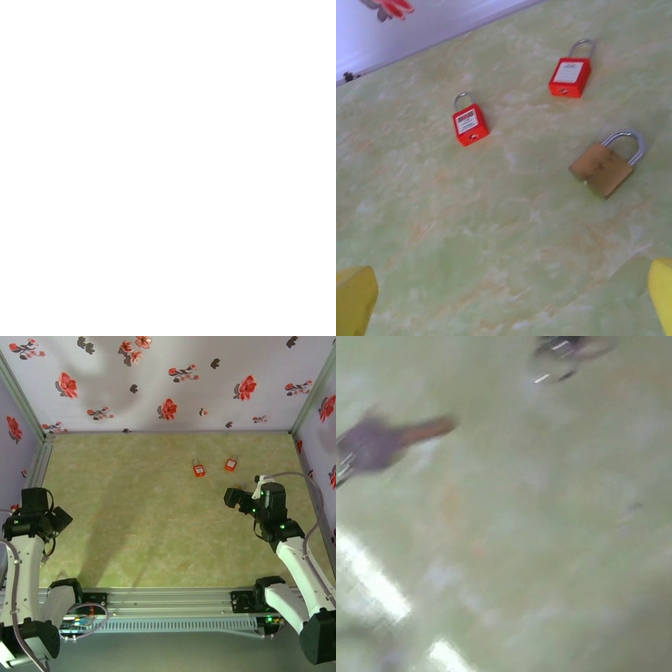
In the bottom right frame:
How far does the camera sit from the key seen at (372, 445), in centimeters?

around 24.4 cm

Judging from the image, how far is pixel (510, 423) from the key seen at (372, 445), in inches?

around 2.5 in

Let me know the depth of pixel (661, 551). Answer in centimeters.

around 24.9 cm

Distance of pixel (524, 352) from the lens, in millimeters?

around 237 mm

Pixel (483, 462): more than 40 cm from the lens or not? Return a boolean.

false

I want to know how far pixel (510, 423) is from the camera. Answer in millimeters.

around 242 mm

